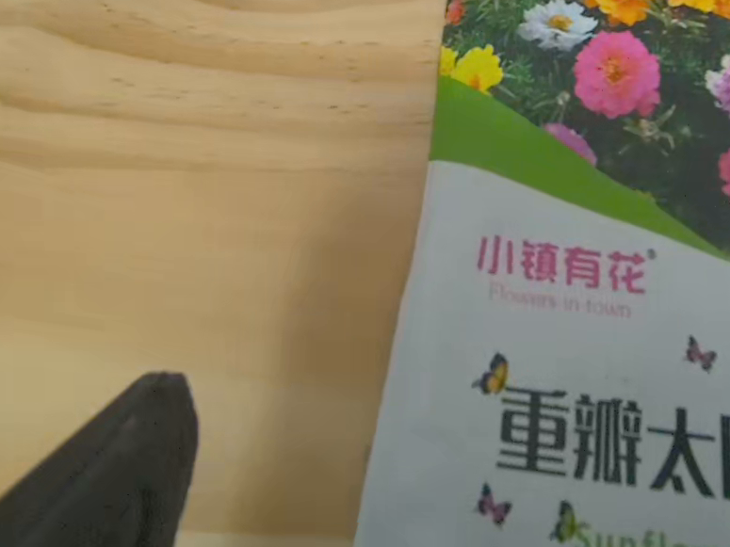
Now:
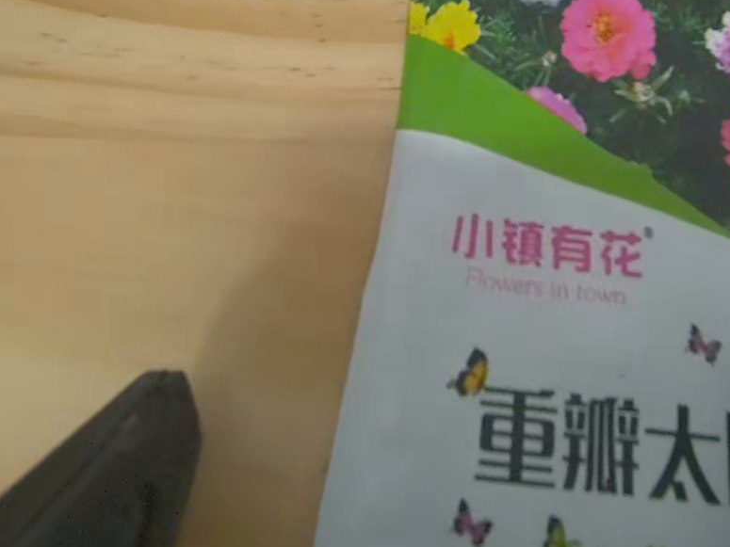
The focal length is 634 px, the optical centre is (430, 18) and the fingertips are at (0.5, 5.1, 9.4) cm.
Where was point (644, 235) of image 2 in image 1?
[648, 256]
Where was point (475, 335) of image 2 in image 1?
[497, 342]
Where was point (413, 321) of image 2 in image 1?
[444, 329]
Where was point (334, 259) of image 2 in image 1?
[374, 274]
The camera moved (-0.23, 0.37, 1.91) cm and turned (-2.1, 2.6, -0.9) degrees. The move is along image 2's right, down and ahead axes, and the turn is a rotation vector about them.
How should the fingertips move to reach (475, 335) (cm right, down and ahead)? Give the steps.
Match in image 1: (497, 342)
Lens distortion: small, but non-square pixels can throw off triangulation
Depth ≈ 10.3 cm
Right of the camera ≈ 0.7 cm
Down from the camera ≈ 4.8 cm
Offset = (right, down, depth) - fingertips = (0.7, 4.8, 10.3) - (0.5, 5.1, 9.4) = (0.2, -0.3, 0.9) cm
Is that point where the fingertips would close? maybe
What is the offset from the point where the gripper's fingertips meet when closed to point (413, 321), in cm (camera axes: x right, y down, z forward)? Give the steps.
Match in image 1: (444, 329)
Lens distortion: small, but non-square pixels can throw off triangulation
Depth ≈ 10.4 cm
Right of the camera ≈ -0.3 cm
Down from the camera ≈ 4.6 cm
Offset = (right, down, depth) - fingertips = (-0.3, 4.6, 10.4) - (0.5, 5.1, 9.4) = (-0.8, -0.5, 1.0) cm
Is that point where the fingertips would close? maybe
